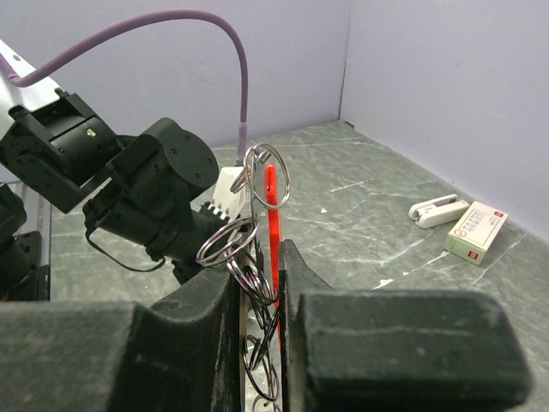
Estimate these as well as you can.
Question: For this image, is the camera closer to the spot at <504, 72> or not, when compared with the spot at <220, 120>?
Answer: yep

Question: Work out how far the spot at <321, 166> is from the camera's viewpoint. Tell me briefly.
Answer: That's 73.4 centimeters.

Question: quick check: the spot at <335, 136> or the spot at <71, 173> closer to cam? Tell me briefly.
Answer: the spot at <71, 173>

Question: Please identify which of the spot at <87, 117> and the spot at <316, 154> is nearest the camera. Tell me briefly.
Answer: The spot at <87, 117> is closer to the camera.

